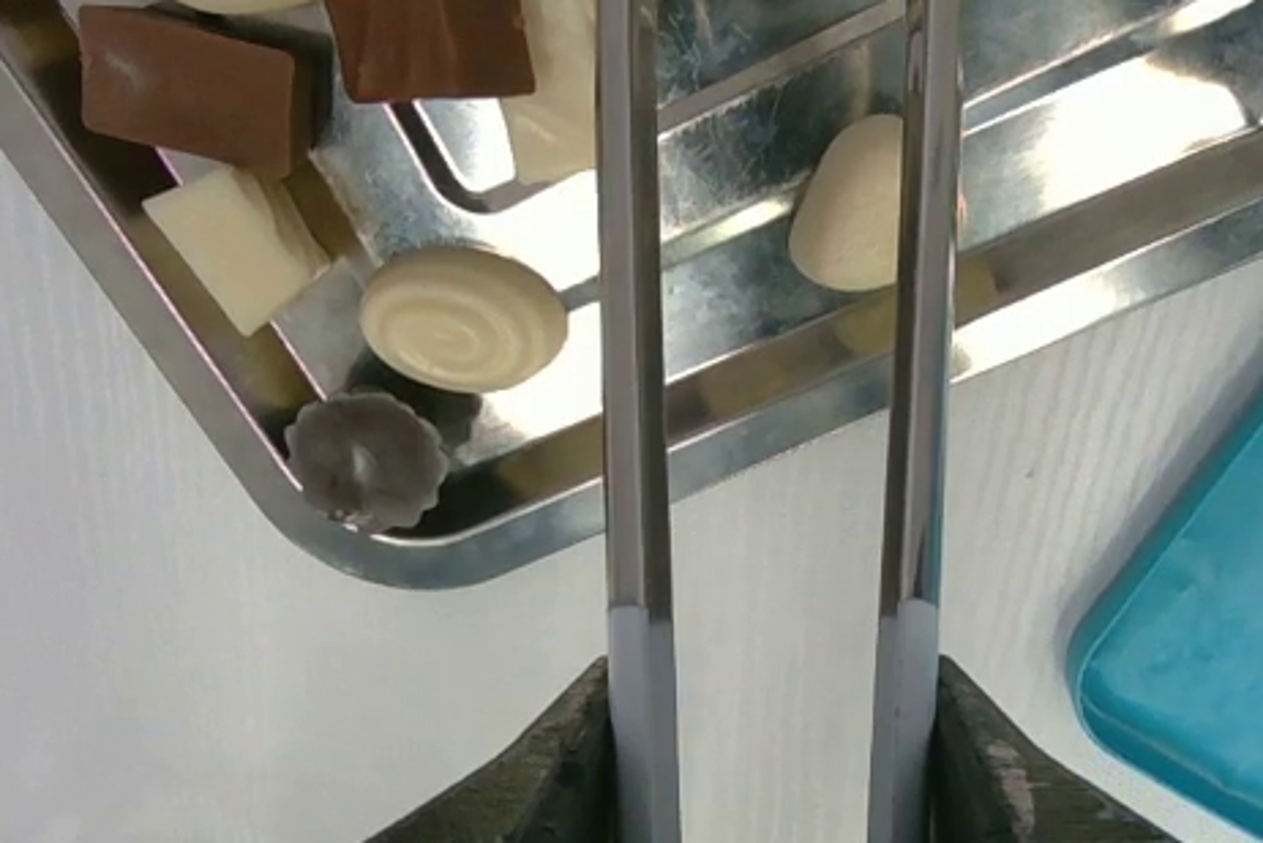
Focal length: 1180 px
the chocolate at column 197, row 91 measured width (mm): 20
distance between the metal tray at column 1258, row 28 and the chocolate at column 197, row 91 (mm): 184
longest extent of the chocolate at column 197, row 91 (mm): 37
